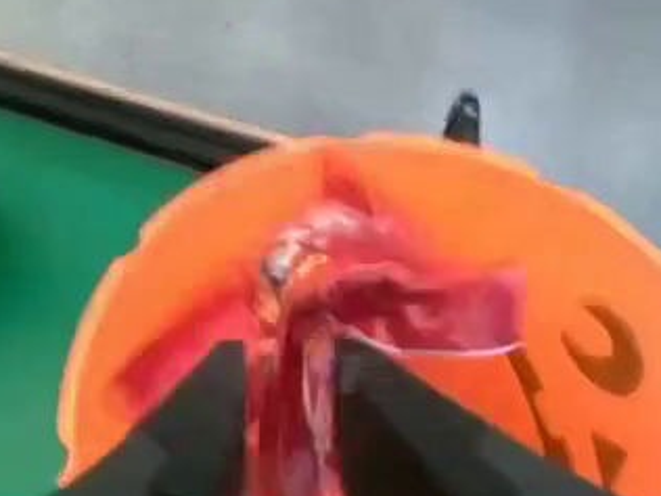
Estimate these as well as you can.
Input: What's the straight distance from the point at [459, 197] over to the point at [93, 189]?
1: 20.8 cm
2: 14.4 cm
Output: 1
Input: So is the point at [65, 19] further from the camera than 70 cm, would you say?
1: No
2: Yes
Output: 2
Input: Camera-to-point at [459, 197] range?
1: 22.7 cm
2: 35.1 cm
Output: 1
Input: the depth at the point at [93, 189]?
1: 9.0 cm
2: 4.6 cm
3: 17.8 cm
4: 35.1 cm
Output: 4
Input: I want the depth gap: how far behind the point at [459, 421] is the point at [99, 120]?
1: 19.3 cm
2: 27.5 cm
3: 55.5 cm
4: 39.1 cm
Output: 2
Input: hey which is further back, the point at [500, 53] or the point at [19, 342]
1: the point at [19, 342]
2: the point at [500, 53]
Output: 2
